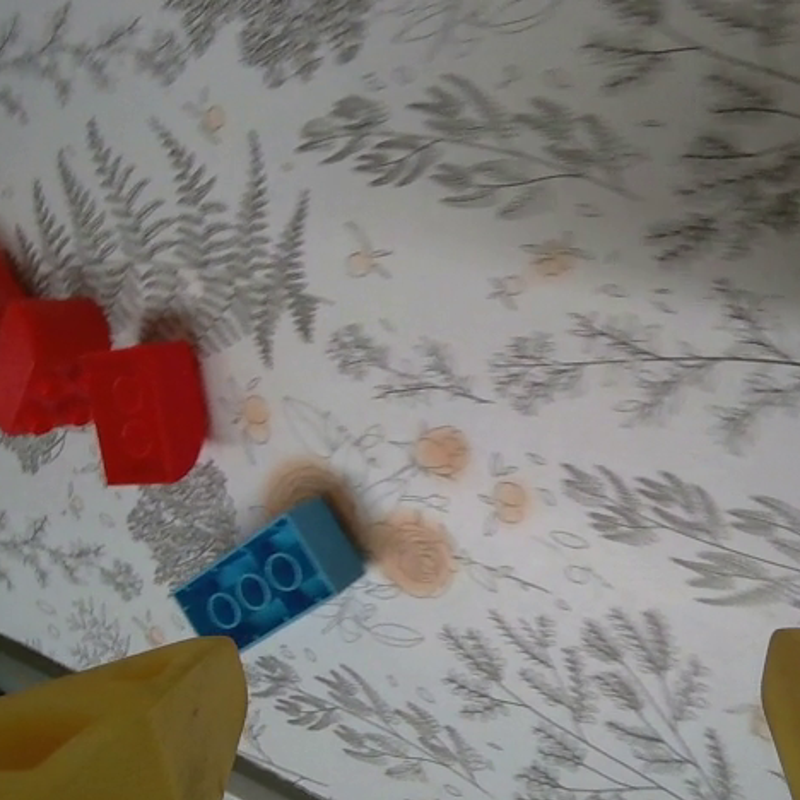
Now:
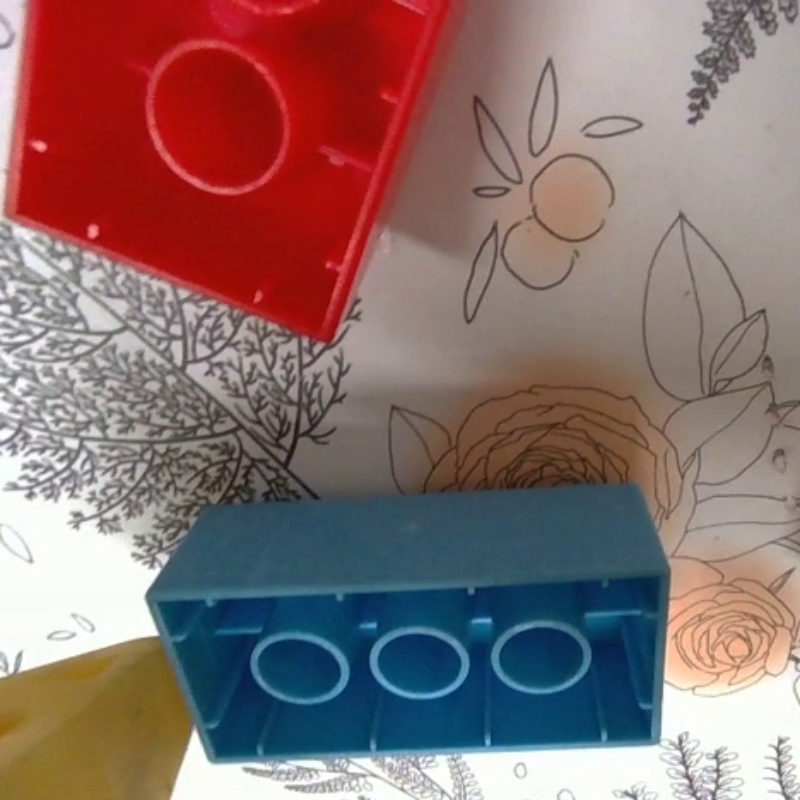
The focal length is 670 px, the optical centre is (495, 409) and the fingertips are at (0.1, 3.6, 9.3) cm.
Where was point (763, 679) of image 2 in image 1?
[452, 576]
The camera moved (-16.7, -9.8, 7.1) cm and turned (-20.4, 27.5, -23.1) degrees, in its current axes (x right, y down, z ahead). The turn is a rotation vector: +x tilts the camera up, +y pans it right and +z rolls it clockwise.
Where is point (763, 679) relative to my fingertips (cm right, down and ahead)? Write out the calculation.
Same point in image 1: (452, 576)
Lens distortion: small
Without the rotation = (452, 576) rotated by (20.4, -27.5, 23.1) degrees = (75, 235)
Disparity in x = 75 - 763 = -688 px
Pixels from centre = 75 - 495 = -420 px
Depth = (focal length * move right - pixels from centre * move ahead) / disparity = (670 * (-16.7) - (-420) * 7.1) / (-688) = (-11189 - (-2982)) / (-688) = -8207 / (-688) = 11.9 cm
Right of the camera = (x - centre x) * depth / focal length = (763 - 495) * 11.9 / 670 = 4.8 cm
Down from the camera = (y - centre y) * depth / focal length = (679 - 409) * 11.9 / 670 = 4.8 cm
From the fingertips = (right, down, depth) - fingertips = (4.8, 4.8, 11.9) - (0.1, 3.6, 9.3) = (4.7, 1.2, 2.6) cm
Between the fingers? no
